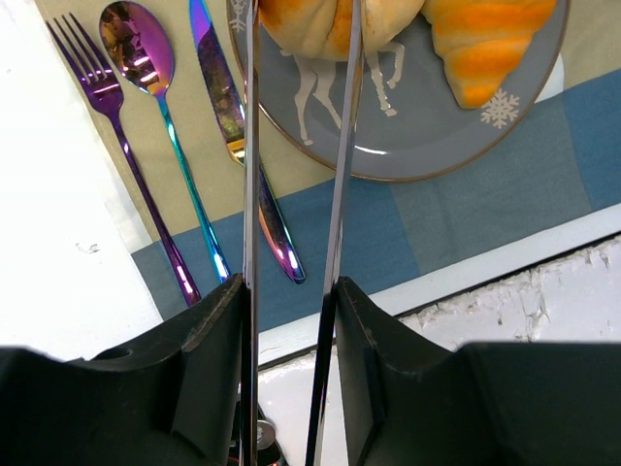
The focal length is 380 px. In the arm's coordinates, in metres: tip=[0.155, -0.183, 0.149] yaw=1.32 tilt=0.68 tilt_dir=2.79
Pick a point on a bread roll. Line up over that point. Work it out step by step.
Bread roll: at (307, 28)
Where the gripper would land: (285, 224)
Error right in the image: about 0.010 m
Error up in the image: about 0.112 m
Image right, in the arm's axes = (cos(yaw), sin(yaw)) = (cos(1.32), sin(1.32)) = (0.248, 0.969)
Image up, in the arm's axes = (-sin(yaw), cos(yaw)) = (-0.969, 0.248)
Move = error right * image right + error up * image up = 0.010 * (0.248, 0.969) + 0.112 * (-0.969, 0.248) = (-0.106, 0.037) m
Goal = tip + move = (0.155, -0.183) + (-0.106, 0.037) = (0.049, -0.146) m
Length of the move = sqrt((-0.106)^2 + 0.037^2) = 0.112 m
Lined up to begin with (within 0.02 m)? 0.112 >= 0.02, so no
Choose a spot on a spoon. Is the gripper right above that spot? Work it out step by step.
Spoon: at (137, 44)
Where the gripper would land: (285, 224)
Error right in the image: about -0.090 m
Error up in the image: about 0.116 m
Image right, in the arm's axes = (cos(yaw), sin(yaw)) = (cos(1.32), sin(1.32)) = (0.248, 0.969)
Image up, in the arm's axes = (-sin(yaw), cos(yaw)) = (-0.969, 0.248)
Move = error right * image right + error up * image up = -0.090 * (0.248, 0.969) + 0.116 * (-0.969, 0.248) = (-0.135, -0.058) m
Goal = tip + move = (0.155, -0.183) + (-0.135, -0.058) = (0.020, -0.241) m
Length of the move = sqrt((-0.135)^2 + (-0.058)^2) = 0.147 m
Lined up (within 0.02 m)? 0.147 >= 0.02, so no
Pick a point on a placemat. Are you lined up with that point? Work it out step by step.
Placemat: at (550, 174)
Where the gripper would land: (285, 224)
Error right in the image: about 0.196 m
Error up in the image: about 0.038 m
Image right, in the arm's axes = (cos(yaw), sin(yaw)) = (cos(1.32), sin(1.32)) = (0.248, 0.969)
Image up, in the arm's axes = (-sin(yaw), cos(yaw)) = (-0.969, 0.248)
Move = error right * image right + error up * image up = 0.196 * (0.248, 0.969) + 0.038 * (-0.969, 0.248) = (0.012, 0.199) m
Goal = tip + move = (0.155, -0.183) + (0.012, 0.199) = (0.167, 0.016) m
Length of the move = sqrt(0.012^2 + 0.199^2) = 0.199 m
Lined up (within 0.02 m)? 0.199 >= 0.02, so no
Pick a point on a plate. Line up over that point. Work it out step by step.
Plate: at (414, 135)
Where the gripper would land: (285, 224)
Error right in the image: about 0.088 m
Error up in the image: about 0.064 m
Image right, in the arm's axes = (cos(yaw), sin(yaw)) = (cos(1.32), sin(1.32)) = (0.248, 0.969)
Image up, in the arm's axes = (-sin(yaw), cos(yaw)) = (-0.969, 0.248)
Move = error right * image right + error up * image up = 0.088 * (0.248, 0.969) + 0.064 * (-0.969, 0.248) = (-0.040, 0.101) m
Goal = tip + move = (0.155, -0.183) + (-0.040, 0.101) = (0.115, -0.082) m
Length of the move = sqrt((-0.040)^2 + 0.101^2) = 0.109 m
Lined up to begin with (within 0.02 m)? 0.109 >= 0.02, so no
